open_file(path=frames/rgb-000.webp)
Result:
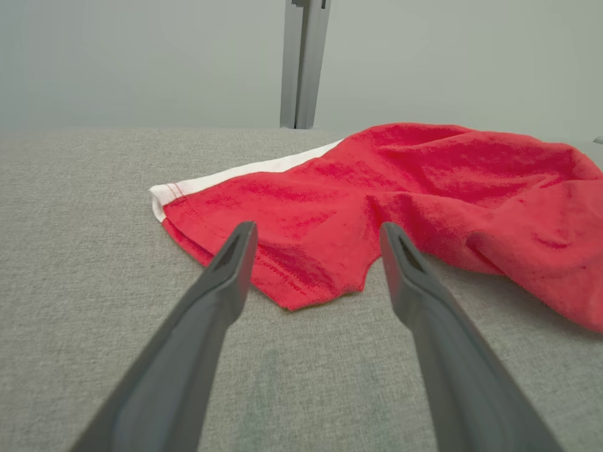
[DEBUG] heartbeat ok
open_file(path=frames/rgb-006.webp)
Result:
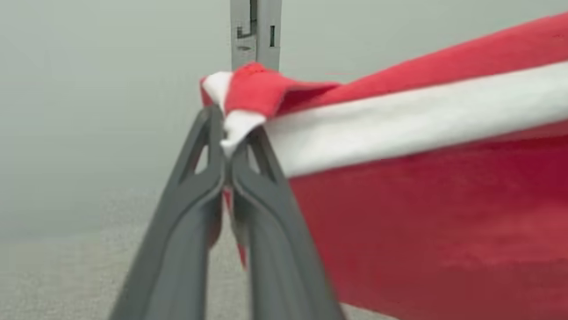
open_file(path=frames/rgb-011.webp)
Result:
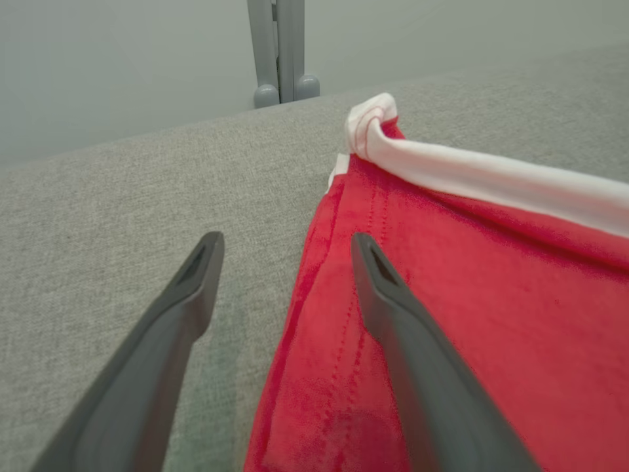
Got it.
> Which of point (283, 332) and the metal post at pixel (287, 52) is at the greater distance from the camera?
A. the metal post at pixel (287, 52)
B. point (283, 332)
A. the metal post at pixel (287, 52)
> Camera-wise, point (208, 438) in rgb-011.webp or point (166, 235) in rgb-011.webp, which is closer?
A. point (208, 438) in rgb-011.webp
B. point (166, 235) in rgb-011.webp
A. point (208, 438) in rgb-011.webp
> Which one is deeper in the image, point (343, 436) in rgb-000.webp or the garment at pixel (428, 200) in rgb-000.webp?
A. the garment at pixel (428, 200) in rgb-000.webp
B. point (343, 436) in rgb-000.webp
A. the garment at pixel (428, 200) in rgb-000.webp
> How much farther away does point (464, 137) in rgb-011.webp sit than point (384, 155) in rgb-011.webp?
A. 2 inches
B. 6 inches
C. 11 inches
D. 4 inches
A. 2 inches
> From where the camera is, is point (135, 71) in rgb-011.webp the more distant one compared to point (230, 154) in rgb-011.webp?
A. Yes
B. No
A. Yes
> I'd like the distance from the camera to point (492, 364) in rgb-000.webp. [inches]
2 inches
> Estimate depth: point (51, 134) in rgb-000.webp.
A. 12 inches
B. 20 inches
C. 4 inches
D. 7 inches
A. 12 inches
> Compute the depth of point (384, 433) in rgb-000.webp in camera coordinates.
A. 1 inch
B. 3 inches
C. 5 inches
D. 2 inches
C. 5 inches
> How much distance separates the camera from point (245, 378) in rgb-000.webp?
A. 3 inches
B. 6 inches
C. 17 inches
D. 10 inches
B. 6 inches
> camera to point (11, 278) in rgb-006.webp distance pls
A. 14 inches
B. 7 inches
A. 14 inches
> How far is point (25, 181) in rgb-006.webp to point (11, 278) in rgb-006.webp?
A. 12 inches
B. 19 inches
A. 12 inches
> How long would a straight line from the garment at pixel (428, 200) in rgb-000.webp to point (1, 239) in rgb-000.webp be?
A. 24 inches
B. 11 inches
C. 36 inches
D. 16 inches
B. 11 inches
